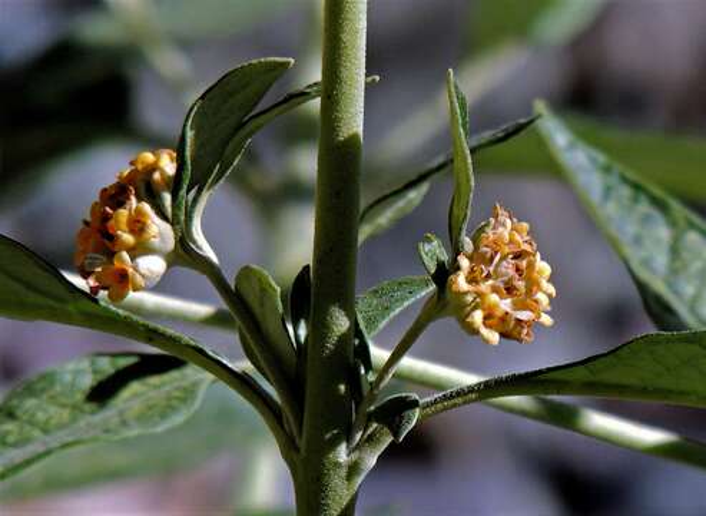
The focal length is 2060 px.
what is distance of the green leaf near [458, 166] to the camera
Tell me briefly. Somewhere near 23.0cm.
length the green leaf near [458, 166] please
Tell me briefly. Roughly 2.0cm.
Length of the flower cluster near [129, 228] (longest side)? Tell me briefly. 1.8cm, roughly.
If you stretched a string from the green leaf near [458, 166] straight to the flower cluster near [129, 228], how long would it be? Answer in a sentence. My estimate is 4.0cm.
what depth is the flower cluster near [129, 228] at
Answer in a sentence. I'd say 24.1cm.
